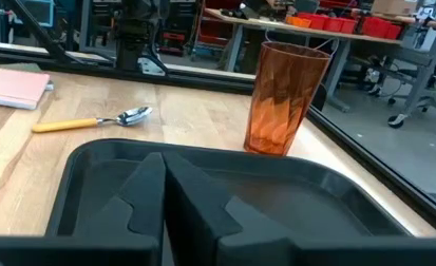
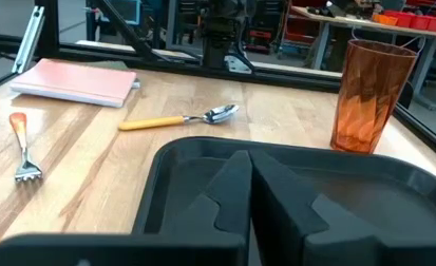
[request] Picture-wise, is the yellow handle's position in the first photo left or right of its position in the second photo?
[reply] left
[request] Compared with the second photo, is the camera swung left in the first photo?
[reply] no
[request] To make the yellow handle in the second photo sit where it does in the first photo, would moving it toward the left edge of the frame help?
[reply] yes
